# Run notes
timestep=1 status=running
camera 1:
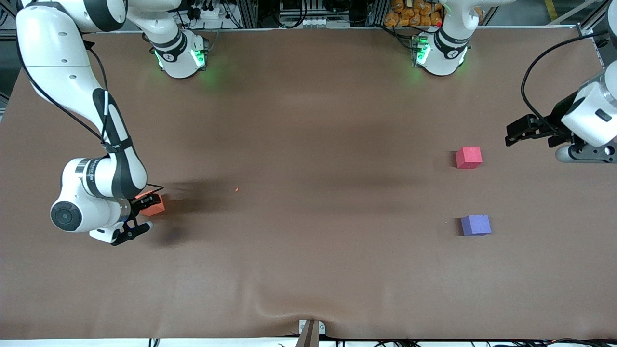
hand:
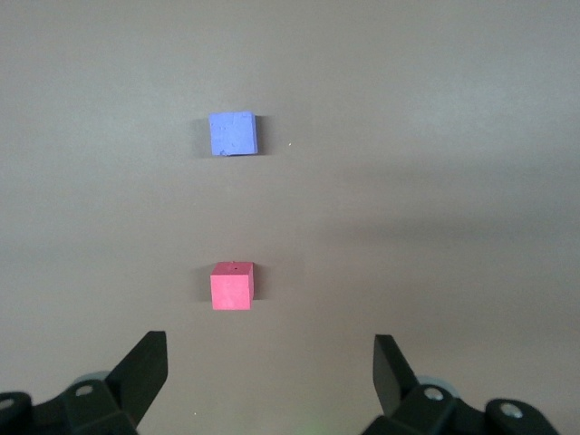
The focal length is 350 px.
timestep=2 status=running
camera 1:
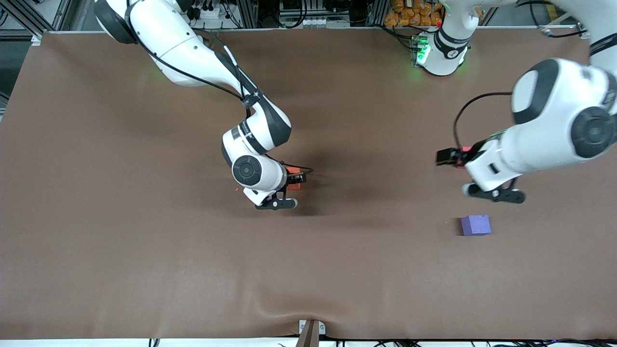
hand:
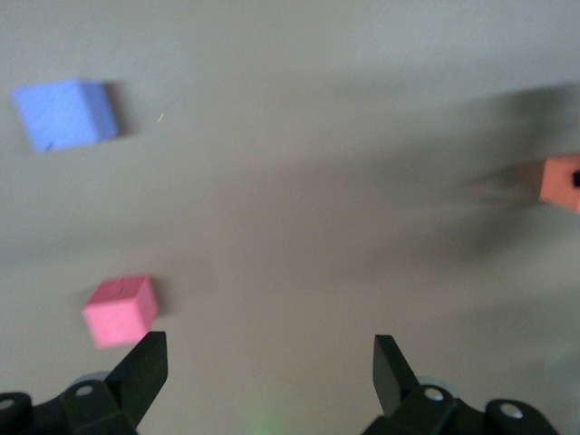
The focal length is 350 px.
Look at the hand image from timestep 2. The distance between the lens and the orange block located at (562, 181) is 45.9 centimetres.
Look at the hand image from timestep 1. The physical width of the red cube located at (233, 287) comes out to 6.8 centimetres.
